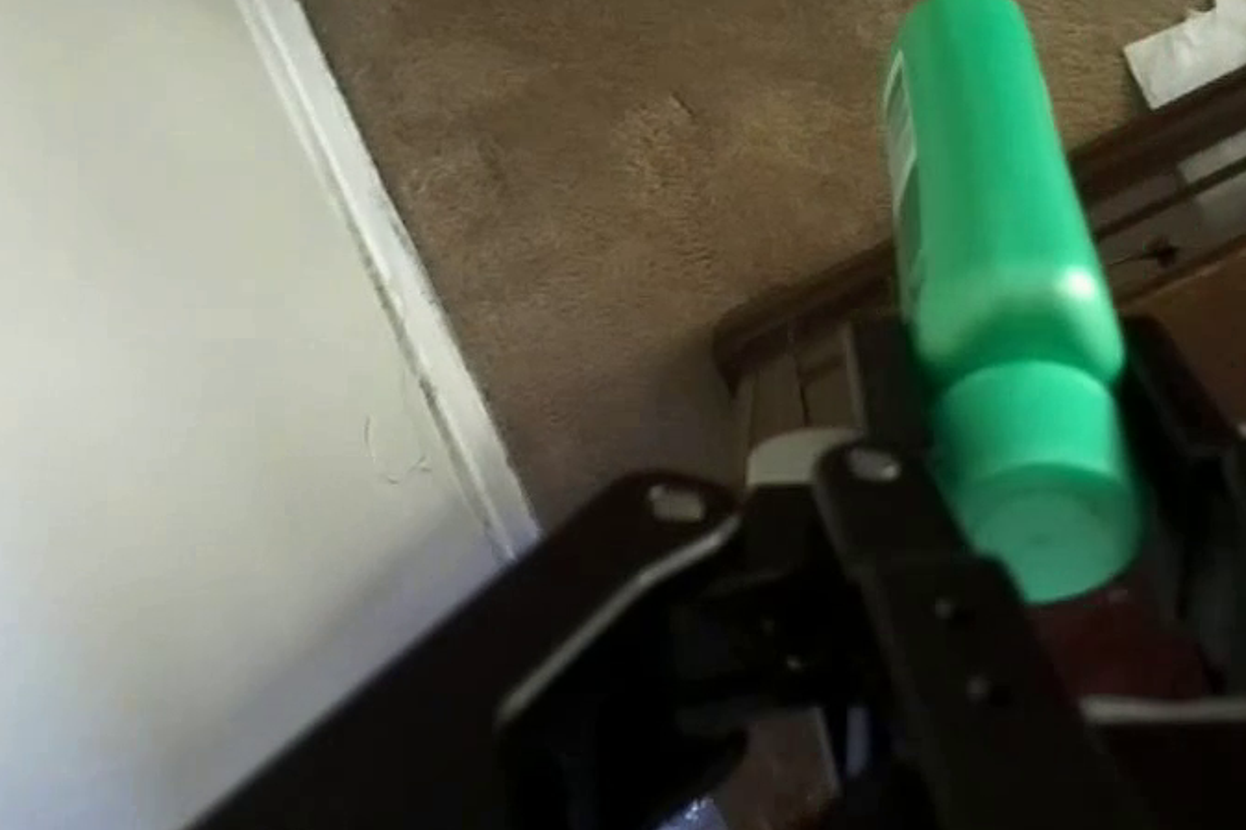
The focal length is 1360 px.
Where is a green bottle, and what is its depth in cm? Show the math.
Pixel: (1001, 268)
Edges: (904, 315), (1102, 274)
Size in pixels = √((1102 − 904)² + (315 − 274)²) = 202 px
Actual size ≈ 2.3 cm
Distance = focal length × actual size / size in pixels = 1360 × 2.3 / 202 = 15.5 cm
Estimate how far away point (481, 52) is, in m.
1.133
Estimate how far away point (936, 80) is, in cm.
19.3
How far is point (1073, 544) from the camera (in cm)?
14.5
